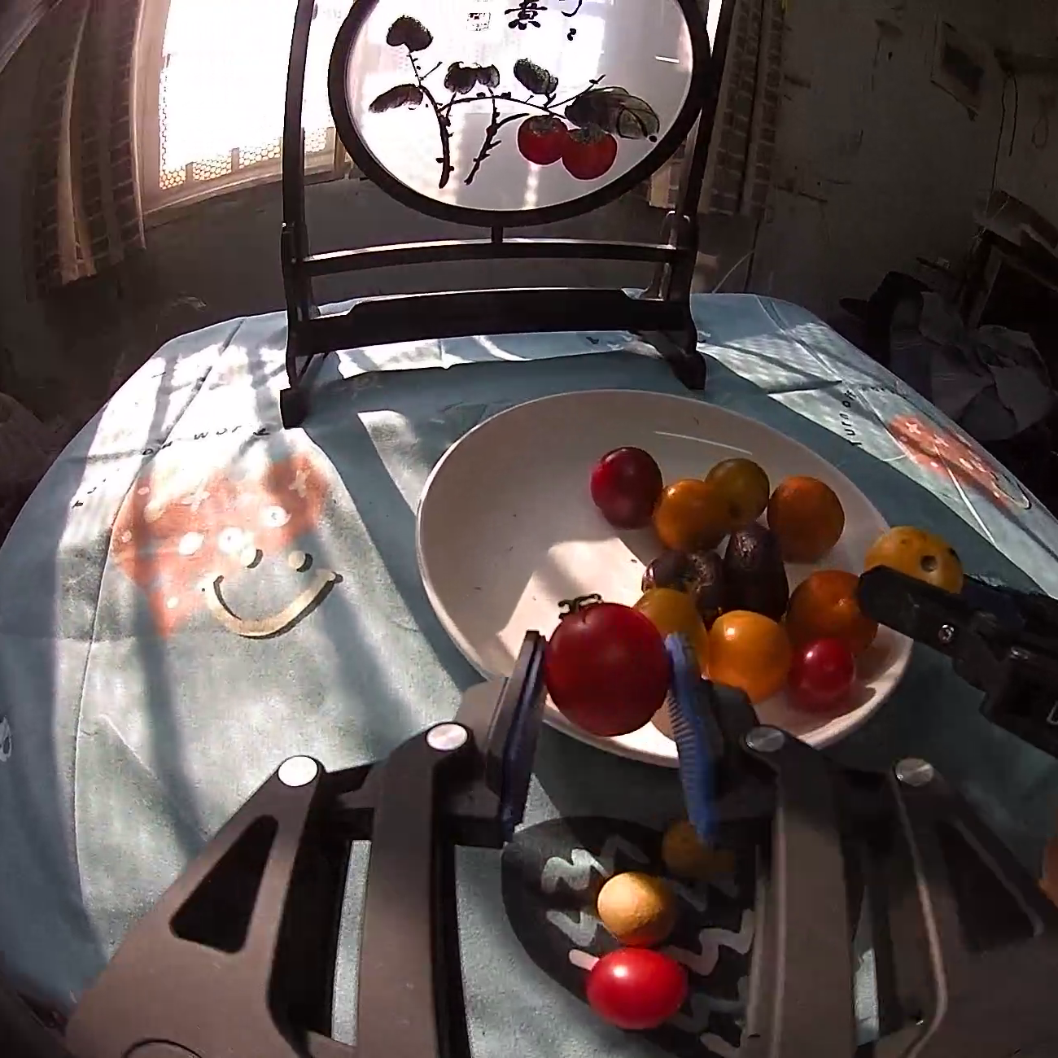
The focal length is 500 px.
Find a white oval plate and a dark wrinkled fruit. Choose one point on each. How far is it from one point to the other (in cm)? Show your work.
White oval plate: pixel (511, 538), depth ≈ 25.4 cm
Dark wrinkled fruit: pixel (696, 574), depth ≈ 22.0 cm
Gap across the image ≈ 9.0 cm
Depth gap = 25.4 − 22.0 = 3.4 cm
Total distance = √(gap across the image² + depth gap²) = √(9.0² + 3.4²) = 9.6 cm
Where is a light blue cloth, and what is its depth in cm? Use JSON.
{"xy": [198, 718], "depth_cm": 15.0}
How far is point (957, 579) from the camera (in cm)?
14.4
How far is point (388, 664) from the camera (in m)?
0.195
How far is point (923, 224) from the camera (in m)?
1.062
